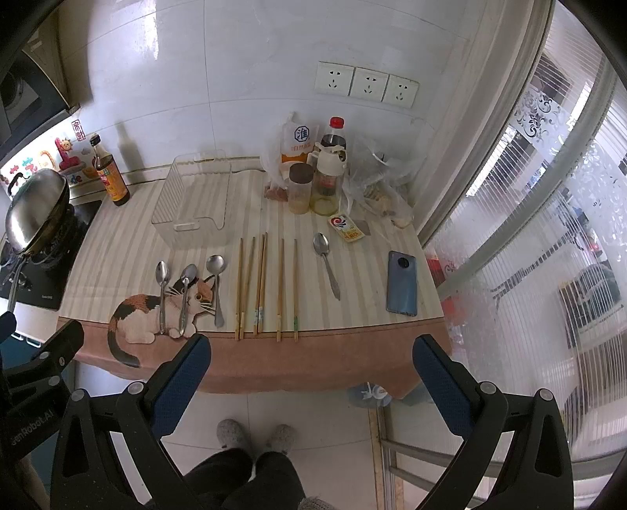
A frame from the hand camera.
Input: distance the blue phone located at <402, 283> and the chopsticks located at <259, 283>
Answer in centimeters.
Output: 31
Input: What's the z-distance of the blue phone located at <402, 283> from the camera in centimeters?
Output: 51
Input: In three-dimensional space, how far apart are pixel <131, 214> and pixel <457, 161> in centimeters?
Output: 89
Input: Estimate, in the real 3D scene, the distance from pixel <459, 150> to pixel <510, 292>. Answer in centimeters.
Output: 36
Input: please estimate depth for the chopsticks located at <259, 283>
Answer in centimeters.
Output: 47
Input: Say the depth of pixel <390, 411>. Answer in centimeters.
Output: 92
